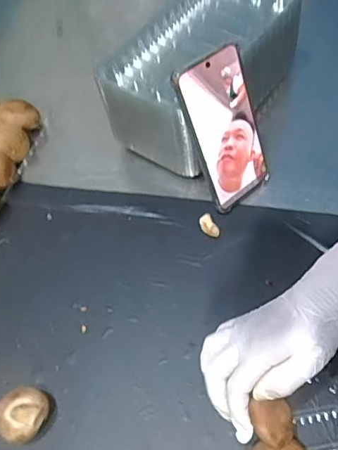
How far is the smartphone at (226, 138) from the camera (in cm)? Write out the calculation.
Edges: (202, 58), (249, 194)
Physical size across the line of sight ≈ 14.4 cm
Size in the image = √((249 - 202)² + (194 - 58)²) = 144 px
Focal length ≈ 470 px
Distance = focal length × physical size / size in the image = 470 × 14.4 / 144 = 47.0 cm
